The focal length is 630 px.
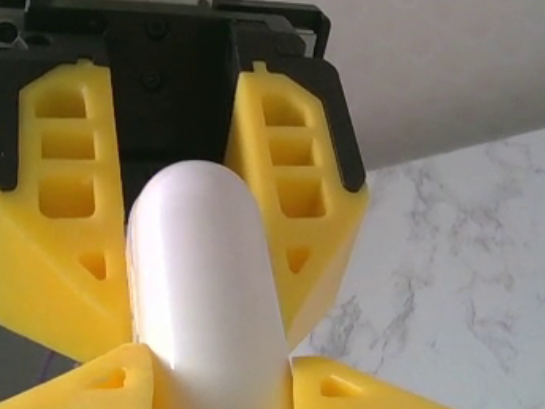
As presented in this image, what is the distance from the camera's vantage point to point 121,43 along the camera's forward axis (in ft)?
0.50

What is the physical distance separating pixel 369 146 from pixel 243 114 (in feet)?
2.35

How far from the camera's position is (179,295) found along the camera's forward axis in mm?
88

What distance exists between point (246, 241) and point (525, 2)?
71.9 cm

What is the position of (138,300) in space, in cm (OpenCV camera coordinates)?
(-2.0, 1.4, 9.4)

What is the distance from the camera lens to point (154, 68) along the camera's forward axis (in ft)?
0.52

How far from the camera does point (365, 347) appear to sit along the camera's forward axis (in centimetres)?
59.1

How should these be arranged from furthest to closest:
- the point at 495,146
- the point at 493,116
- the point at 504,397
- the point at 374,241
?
the point at 493,116 → the point at 495,146 → the point at 374,241 → the point at 504,397

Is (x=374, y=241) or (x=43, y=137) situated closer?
(x=43, y=137)

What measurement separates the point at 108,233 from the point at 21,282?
0.061 feet

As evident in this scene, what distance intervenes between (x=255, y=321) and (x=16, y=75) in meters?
0.08

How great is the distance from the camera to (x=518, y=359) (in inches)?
21.07

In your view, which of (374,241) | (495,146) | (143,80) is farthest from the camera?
(495,146)

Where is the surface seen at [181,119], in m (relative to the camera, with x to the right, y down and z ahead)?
(-0.024, -0.023, 0.164)

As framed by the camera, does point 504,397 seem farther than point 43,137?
Yes

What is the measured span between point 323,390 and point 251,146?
6.5 cm

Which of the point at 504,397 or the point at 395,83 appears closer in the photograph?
the point at 504,397

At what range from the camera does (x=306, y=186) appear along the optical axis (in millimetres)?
134

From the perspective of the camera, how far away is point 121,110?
0.16 meters

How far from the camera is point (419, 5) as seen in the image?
71.2 cm

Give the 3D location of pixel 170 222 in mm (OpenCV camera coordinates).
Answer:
(-16, 3, 94)

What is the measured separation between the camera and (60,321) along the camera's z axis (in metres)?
0.11

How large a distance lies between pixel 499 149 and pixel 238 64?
25.60 inches
